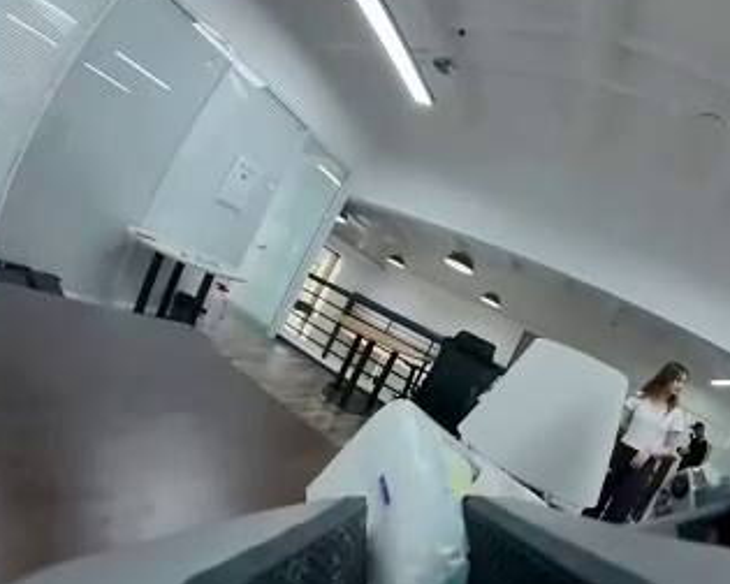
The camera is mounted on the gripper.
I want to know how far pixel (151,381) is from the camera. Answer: 0.59 m from the camera.
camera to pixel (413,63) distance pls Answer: Pixel (413,63) sits about 2.53 m away.
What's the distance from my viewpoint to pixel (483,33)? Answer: It's 2.81 m away.
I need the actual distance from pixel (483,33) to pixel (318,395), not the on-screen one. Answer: They're about 3.72 m apart.
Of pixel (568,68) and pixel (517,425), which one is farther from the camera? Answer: I'd go with pixel (568,68).
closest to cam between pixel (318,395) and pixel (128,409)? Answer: That would be pixel (128,409).
